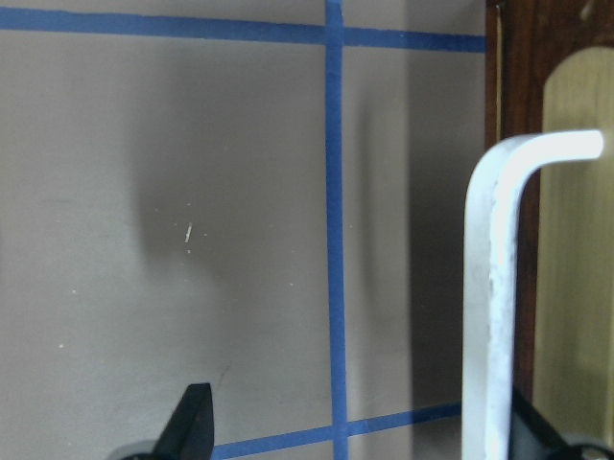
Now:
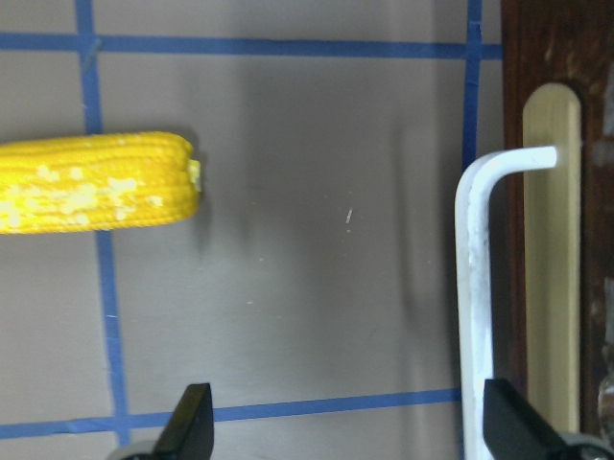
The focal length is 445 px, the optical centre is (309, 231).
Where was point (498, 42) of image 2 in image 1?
[363, 26]
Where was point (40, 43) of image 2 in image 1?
out of view
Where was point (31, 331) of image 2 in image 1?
out of view
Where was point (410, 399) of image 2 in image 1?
[275, 441]
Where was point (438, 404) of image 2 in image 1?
[310, 444]
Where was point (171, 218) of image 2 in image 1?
out of view
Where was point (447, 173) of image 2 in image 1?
[308, 180]
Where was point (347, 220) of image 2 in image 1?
[187, 238]
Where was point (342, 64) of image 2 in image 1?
[168, 46]
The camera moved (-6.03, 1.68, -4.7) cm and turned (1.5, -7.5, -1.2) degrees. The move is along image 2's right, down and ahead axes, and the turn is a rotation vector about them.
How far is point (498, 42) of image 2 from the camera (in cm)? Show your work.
Match in image 1: (363, 26)
Lens distortion: small
With the camera's turn undone = (363, 26) rotated by (-1.5, 7.5, 1.2) degrees = (427, 37)
Disparity in x = 427 - 498 = -71 px
Pixels from centre = 427 - 309 = 118 px
Depth = (focal length * move right - pixels from centre * move ahead) / disparity = (445 * (-6.03) - 118 * (-4.7)) / (-71) = (-2683.35 - (-554.6)) / (-71) = -2128.75 / (-71) = 30.0 cm
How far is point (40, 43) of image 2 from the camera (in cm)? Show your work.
Match in image 1: out of view, so can't triangulate
Depth: about 25.9 cm
